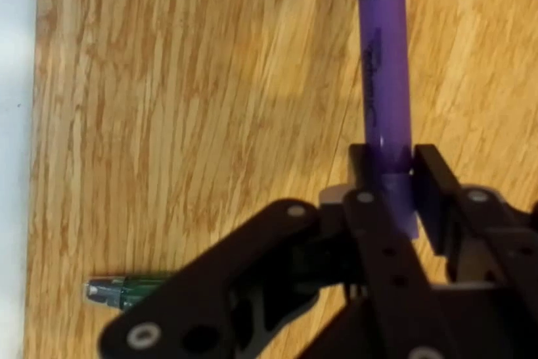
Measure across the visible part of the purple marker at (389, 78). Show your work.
True size ≈ 1.6 cm
Opposite edges: (363, 80), (408, 78)
Apparent size = sqrt((408 - 363)^2 + (80 - 78)^2) = 45 px
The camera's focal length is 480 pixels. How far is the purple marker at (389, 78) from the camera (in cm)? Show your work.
Distance = focal length * true size / apparent size = 480 * 1.6 / 45 = 17.1 cm
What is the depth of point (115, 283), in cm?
23.9
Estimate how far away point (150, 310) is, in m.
0.088
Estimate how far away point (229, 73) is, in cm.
22.2
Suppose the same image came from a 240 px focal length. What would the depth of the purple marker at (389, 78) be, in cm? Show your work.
Distance = focal length * true size / apparent size = 240 * 1.6 / 45 = 8.5 cm
